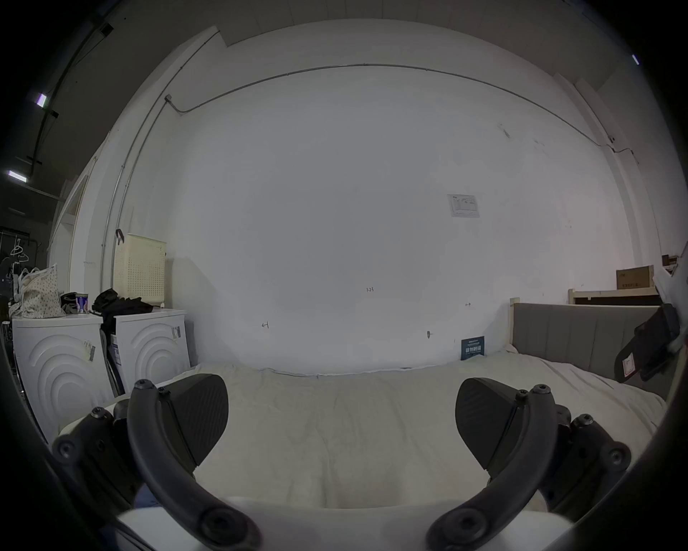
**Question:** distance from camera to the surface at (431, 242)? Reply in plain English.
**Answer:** As far as I can tell, the surface at (431, 242) is 45.4 in from the camera.

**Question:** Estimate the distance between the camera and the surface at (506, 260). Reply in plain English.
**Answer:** The depth of the surface at (506, 260) is 43.6 in.

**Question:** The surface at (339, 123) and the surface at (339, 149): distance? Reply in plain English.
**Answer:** A string stretched from the surface at (339, 123) to the surface at (339, 149) would measure 10.4 in.

